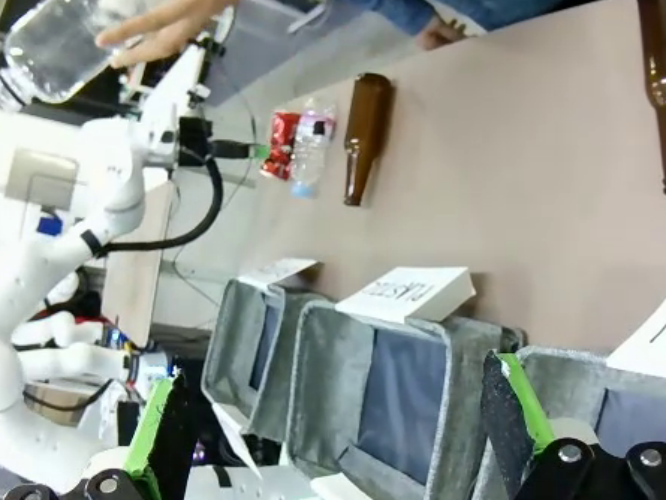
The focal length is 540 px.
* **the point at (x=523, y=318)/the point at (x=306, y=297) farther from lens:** the point at (x=306, y=297)
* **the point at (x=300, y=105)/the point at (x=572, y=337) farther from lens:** the point at (x=300, y=105)
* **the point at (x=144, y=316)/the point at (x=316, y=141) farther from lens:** the point at (x=144, y=316)
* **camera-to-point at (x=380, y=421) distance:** 64.2 cm
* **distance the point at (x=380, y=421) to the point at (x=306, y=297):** 21.4 cm
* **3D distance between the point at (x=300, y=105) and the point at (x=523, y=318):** 68.6 cm
